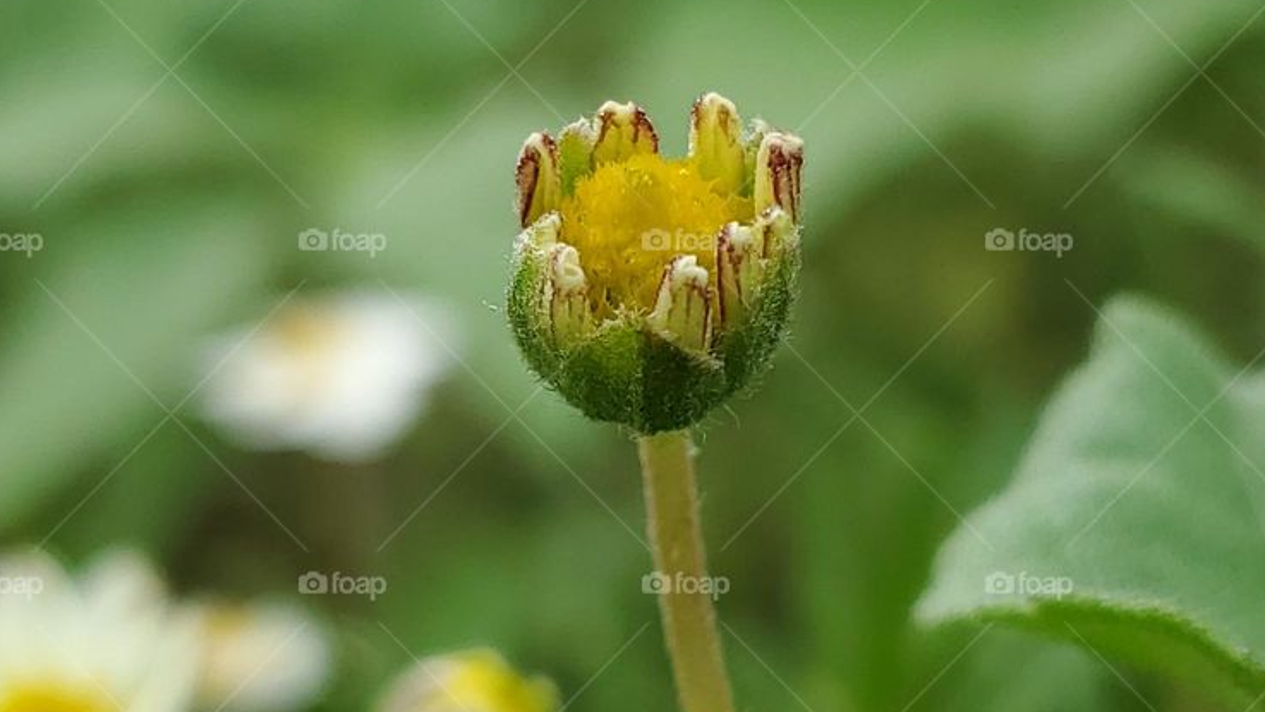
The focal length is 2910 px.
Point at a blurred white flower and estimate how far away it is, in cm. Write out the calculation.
Location: (328, 374)
Endpoints: (205, 400), (450, 345)
Span in pixels = √((450 - 205)² + (400 - 345)²) = 251 px
Actual span ≈ 1.6 cm
Distance from the camera = focal length × actual span / span in pixels = 2910 × 1.6 / 251 = 18.5 cm
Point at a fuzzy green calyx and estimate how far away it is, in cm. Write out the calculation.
Location: (653, 261)
Endpoints: (594, 416), (718, 96)
Span in pixels = √((718 - 594)² + (416 - 96)²) = 343 px
Actual span ≈ 1.1 cm
Distance from the camera = focal length × actual span / span in pixels = 2910 × 1.1 / 343 = 9.3 cm
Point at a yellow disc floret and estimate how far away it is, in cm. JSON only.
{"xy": [642, 225], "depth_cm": 9.5}
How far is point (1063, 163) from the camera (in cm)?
18.7
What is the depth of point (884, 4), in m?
0.194
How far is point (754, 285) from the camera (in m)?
0.094
